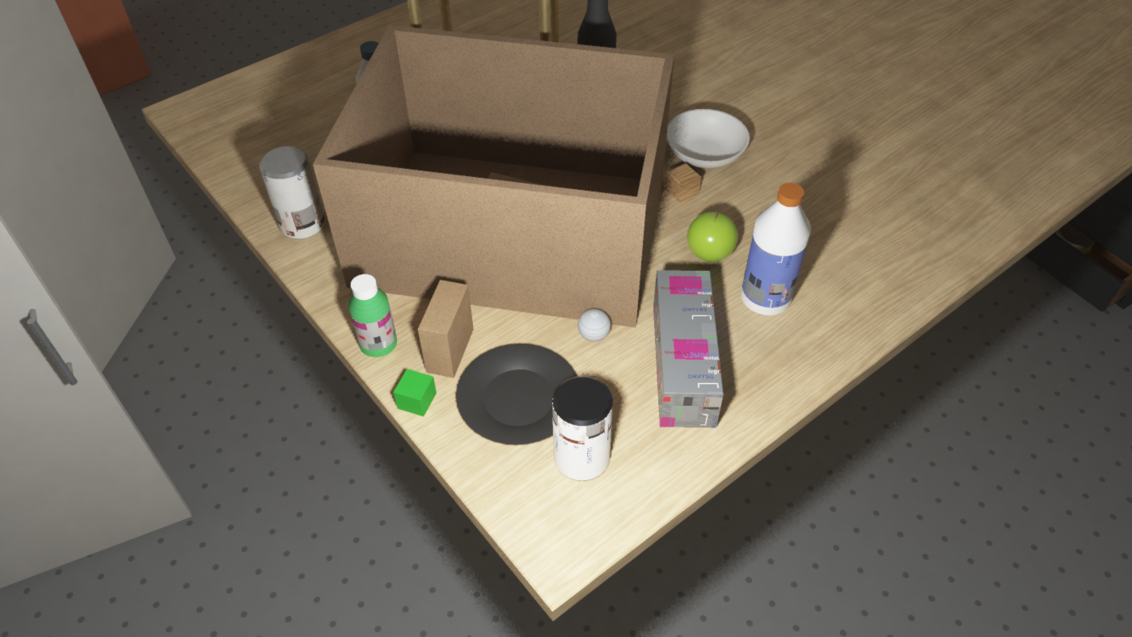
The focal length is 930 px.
In camera coordinates, the plate at pixel (512, 393) has a depth of 1.16 meters.
In camera coordinates, the bowl at pixel (707, 137) has a depth of 1.48 meters.
In camera coordinates, the surface at (555, 272) has a depth of 1.18 meters.
In camera coordinates, the ball at pixel (593, 325) has a depth of 1.19 meters.
In camera coordinates, the box at pixel (446, 328) has a depth of 1.12 meters.
In camera coordinates, the surface at (580, 297) has a depth of 1.21 meters.
Between the surface at (310, 132) and the surface at (881, 483), the nearer to the camera turns out to be the surface at (310, 132).
